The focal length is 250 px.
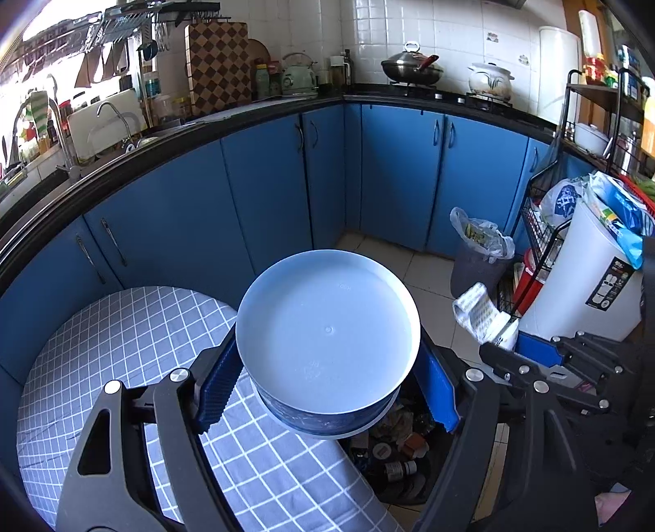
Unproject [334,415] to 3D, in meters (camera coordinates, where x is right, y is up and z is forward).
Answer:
(0.003, -0.050, 0.073)

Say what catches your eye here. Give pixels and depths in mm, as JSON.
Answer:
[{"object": "black trash bin", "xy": [401, 463], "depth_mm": 358}, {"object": "round blue tub", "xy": [327, 327], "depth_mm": 93}]

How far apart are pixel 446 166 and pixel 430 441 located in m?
1.021

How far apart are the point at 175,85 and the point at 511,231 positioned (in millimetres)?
1621

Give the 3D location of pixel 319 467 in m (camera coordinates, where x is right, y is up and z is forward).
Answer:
(-0.006, -0.179, 0.168)

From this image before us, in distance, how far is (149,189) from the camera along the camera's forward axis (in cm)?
41.7

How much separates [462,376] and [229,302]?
777mm

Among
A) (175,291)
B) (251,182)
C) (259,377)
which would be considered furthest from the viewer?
(251,182)

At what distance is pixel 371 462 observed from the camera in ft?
1.236

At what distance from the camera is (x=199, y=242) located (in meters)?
0.587

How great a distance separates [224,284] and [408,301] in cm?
70.5

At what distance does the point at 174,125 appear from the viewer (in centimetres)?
61.9

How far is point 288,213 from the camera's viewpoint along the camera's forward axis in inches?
36.04

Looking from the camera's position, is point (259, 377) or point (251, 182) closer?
point (259, 377)

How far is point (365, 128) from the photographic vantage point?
103.9 centimetres

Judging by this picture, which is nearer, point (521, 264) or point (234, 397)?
point (234, 397)

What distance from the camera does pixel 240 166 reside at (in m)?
0.635

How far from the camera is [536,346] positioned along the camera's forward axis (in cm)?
13.1
